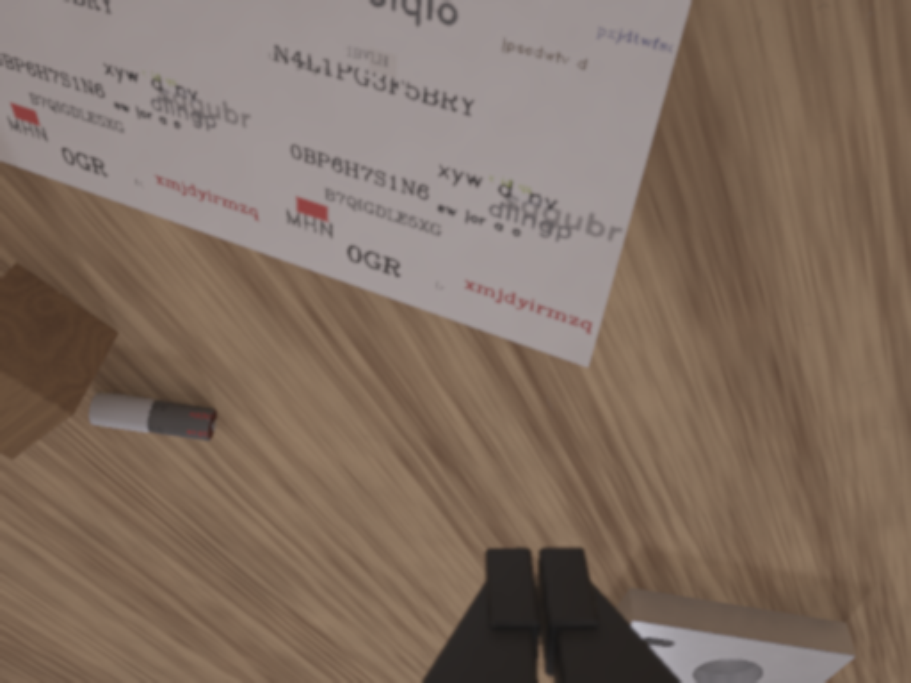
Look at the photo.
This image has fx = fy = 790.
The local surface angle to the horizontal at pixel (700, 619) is 90°.
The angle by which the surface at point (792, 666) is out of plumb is 90°.
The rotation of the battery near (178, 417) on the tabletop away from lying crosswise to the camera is 8°.
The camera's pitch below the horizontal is 47°.
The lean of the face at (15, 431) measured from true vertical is 90°.
